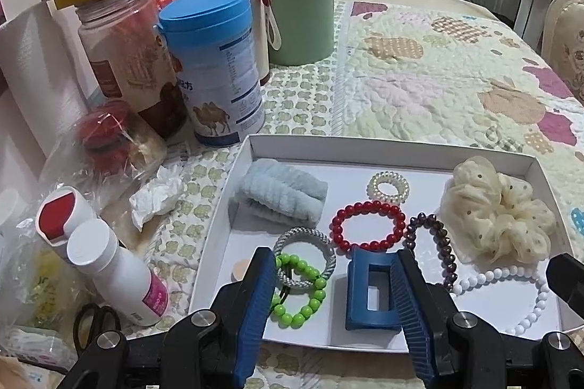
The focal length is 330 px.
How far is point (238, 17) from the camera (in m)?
0.288
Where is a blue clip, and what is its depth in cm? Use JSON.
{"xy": [363, 261], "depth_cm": 25.6}
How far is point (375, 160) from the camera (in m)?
0.360
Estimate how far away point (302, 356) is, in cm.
23.3
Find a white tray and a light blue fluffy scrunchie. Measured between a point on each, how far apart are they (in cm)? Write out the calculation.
White tray: pixel (346, 162), depth ≈ 36.4 cm
Light blue fluffy scrunchie: pixel (275, 191), depth ≈ 29.0 cm
Offset in the image plane ≈ 7.3 cm
Depth offset = 36.4 − 29.0 = 7.4 cm
Distance = √(offset in the image plane² + depth offset²) = √(7.3² + 7.4²) = 10.4 cm
